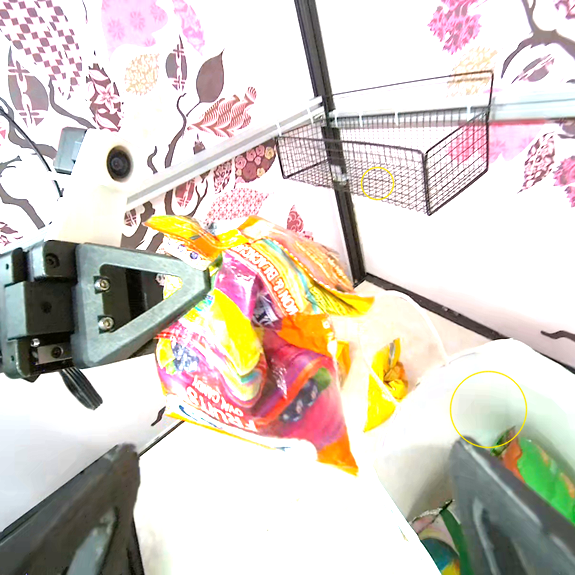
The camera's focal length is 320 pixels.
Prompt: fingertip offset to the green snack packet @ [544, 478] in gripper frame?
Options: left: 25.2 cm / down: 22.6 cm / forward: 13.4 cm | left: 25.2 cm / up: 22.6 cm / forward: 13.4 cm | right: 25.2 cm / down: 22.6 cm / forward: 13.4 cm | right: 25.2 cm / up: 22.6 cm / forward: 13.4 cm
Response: right: 25.2 cm / down: 22.6 cm / forward: 13.4 cm

